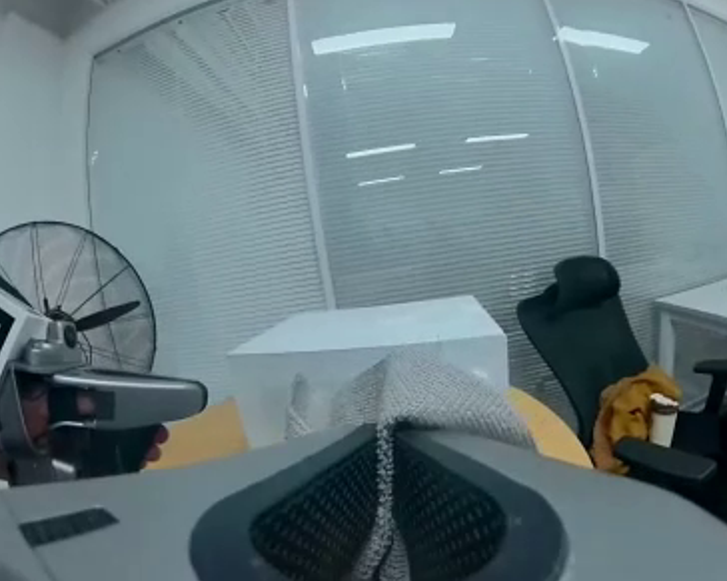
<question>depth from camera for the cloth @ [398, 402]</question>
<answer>102 millimeters</answer>
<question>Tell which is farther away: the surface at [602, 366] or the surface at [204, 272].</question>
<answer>the surface at [204, 272]</answer>
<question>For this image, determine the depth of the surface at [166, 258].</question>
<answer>1125 millimeters</answer>
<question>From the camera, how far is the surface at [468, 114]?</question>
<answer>970 millimeters</answer>
